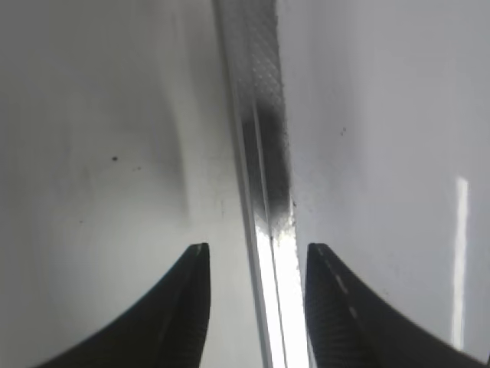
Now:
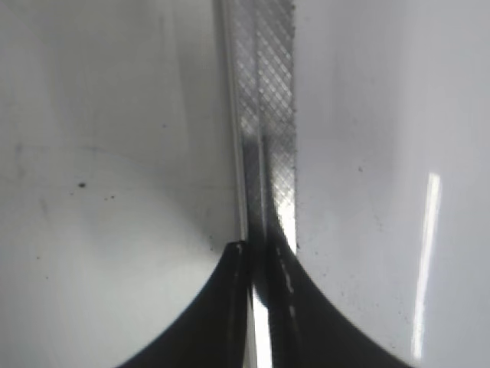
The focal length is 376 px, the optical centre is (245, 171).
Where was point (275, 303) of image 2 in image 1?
on the gripper
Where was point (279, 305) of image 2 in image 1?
on the gripper
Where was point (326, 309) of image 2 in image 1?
on the gripper
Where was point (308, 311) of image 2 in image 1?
on the gripper
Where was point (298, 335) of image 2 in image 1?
on the gripper
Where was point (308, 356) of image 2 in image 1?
on the gripper
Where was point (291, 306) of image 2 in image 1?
on the gripper
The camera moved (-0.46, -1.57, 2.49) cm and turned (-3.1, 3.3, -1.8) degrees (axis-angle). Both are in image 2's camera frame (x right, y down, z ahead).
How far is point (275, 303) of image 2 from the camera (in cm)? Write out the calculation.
Match in image 1: it moves with the camera, so can't triangulate
Depth: about 9.3 cm
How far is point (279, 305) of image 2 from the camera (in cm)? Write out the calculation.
Match in image 1: it moves with the camera, so can't triangulate
Depth: about 8.6 cm
